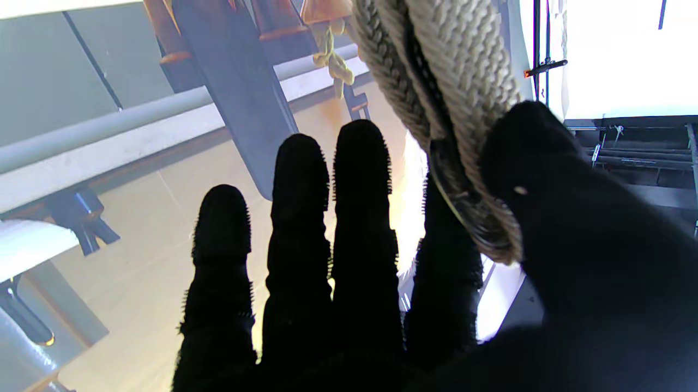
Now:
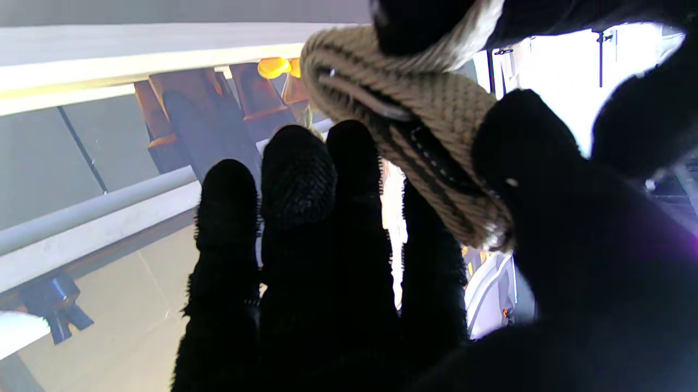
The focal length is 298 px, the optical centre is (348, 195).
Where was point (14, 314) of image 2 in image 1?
[42, 225]
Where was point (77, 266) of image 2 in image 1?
[99, 182]
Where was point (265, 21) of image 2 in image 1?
out of view
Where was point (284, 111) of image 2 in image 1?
[303, 33]
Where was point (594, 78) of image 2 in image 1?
[655, 18]
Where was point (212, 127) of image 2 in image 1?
[226, 45]
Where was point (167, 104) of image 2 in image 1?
[177, 16]
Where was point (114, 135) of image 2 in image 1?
[124, 47]
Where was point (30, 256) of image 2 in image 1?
[52, 168]
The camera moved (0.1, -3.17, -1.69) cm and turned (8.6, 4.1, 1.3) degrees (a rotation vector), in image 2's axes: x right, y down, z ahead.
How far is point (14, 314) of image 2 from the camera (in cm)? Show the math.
In image 1: (42, 225)
Lens distortion: too large to triangulate
Depth by eye ≈ 23.4 cm
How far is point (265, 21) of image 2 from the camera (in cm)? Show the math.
In image 1: out of view, so can't triangulate
Depth by eye ≈ 42.7 cm
